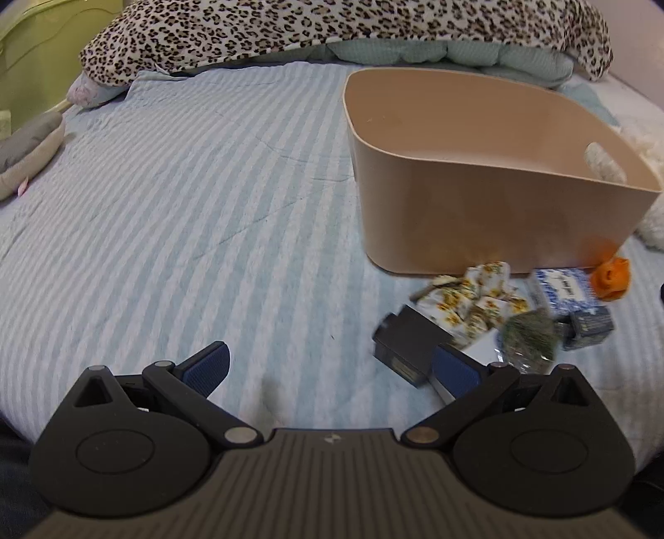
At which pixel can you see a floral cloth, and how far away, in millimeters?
(469,302), 205 millimeters

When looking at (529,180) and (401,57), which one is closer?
(529,180)

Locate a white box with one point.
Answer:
(481,353)

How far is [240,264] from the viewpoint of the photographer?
258 mm

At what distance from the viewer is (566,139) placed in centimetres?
28.3

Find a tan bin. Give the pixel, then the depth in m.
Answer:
[490, 182], 0.157 m

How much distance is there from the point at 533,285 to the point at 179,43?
89.5 cm

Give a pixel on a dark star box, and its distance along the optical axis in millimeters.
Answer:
(589, 327), 180 millimeters

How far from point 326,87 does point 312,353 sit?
1.687 ft

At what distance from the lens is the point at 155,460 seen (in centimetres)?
4.6

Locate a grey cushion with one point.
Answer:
[25,157]

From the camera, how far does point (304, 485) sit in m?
0.046

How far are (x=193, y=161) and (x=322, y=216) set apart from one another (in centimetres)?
21.0

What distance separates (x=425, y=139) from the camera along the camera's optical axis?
33.3 cm

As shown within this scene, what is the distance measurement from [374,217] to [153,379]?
0.546 ft

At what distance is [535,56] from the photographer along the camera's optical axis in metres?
0.515

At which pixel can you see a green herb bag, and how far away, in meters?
(527, 339), 0.176 meters

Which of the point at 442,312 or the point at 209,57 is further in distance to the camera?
the point at 209,57

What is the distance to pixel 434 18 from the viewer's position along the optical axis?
1.639 feet

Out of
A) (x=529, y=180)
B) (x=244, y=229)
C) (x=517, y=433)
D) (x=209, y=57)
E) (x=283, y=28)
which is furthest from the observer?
(x=209, y=57)

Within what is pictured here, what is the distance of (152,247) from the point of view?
0.899 ft

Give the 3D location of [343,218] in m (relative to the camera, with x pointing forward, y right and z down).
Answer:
(0.289, 0.009, -0.049)

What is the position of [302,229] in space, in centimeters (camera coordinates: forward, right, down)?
(28.1, -2.9, -3.7)
